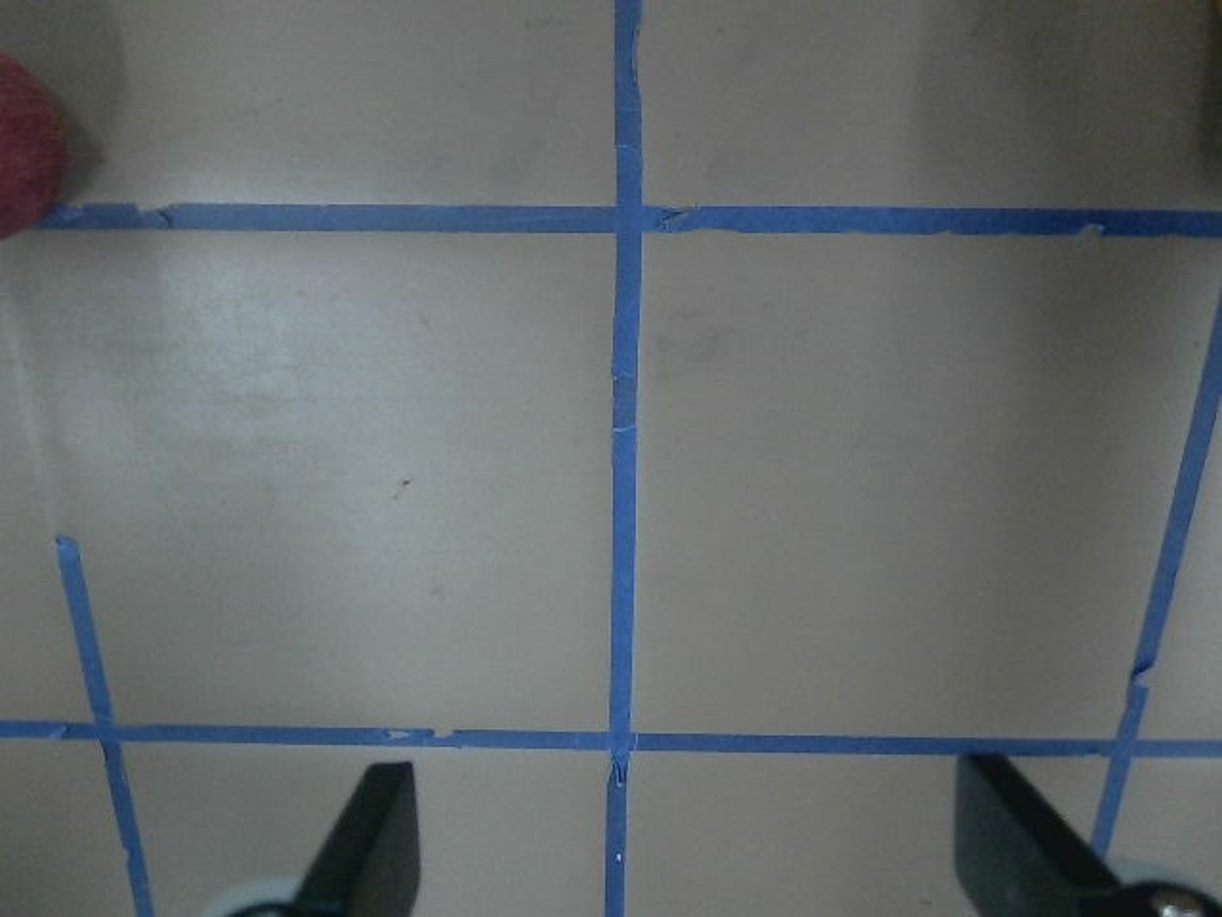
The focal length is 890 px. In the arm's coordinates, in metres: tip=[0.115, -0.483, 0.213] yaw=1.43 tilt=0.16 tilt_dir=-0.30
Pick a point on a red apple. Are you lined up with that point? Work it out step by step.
Red apple: at (31, 128)
Spot straight below the gripper: (656, 457)
Offset right in the picture ≈ -0.218 m
Offset up in the picture ≈ 0.133 m
Picture right, in the arm's axes = (cos(yaw), sin(yaw)) = (cos(1.43), sin(1.43)) = (0.140, 0.990)
Picture up, in the arm's axes = (-sin(yaw), cos(yaw)) = (-0.990, 0.140)
Move = offset right × picture right + offset up × picture up = -0.218 × (0.140, 0.990) + 0.133 × (-0.990, 0.140) = (-0.162, -0.197) m
Target = tip + move = (0.115, -0.483) + (-0.162, -0.197) = (-0.047, -0.680) m
Length of the move = √((-0.162)² + (-0.197)²) = 0.255 m
Lined up (within 0.02 m)? 0.255 ≥ 0.02, so no
